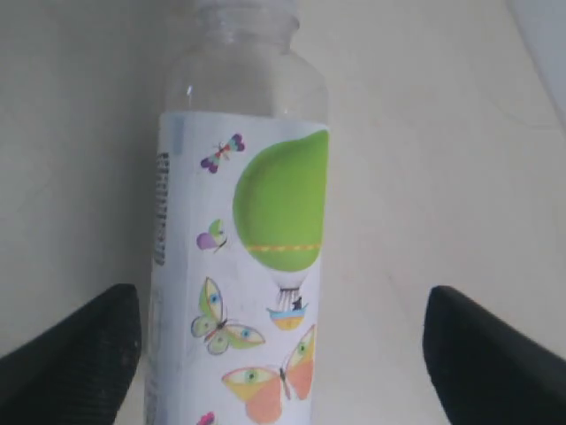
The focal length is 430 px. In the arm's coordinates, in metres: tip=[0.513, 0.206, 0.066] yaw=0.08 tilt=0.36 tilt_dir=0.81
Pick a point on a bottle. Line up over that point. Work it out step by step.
Bottle: at (244, 281)
Spot straight below the gripper: (257, 282)
Error right in the picture ≈ -0.004 m
Error up in the picture ≈ 0.000 m
Picture right, in the arm's axes = (cos(yaw), sin(yaw)) = (cos(0.08), sin(0.08)) = (0.997, 0.080)
Picture up, in the arm's axes = (-sin(yaw), cos(yaw)) = (-0.080, 0.997)
Move = error right · picture right + error up · picture up = -0.004 · (0.997, 0.080) + 0.000 · (-0.080, 0.997) = (-0.004, 0.000) m
Goal = tip + move = (0.513, 0.206) + (-0.004, 0.000) = (0.509, 0.206) m
Length of the move = √((-0.004)² + 0.000²) = 0.004 m
Lined up already (within 0.02 m)? 0.004 < 0.02, so yes
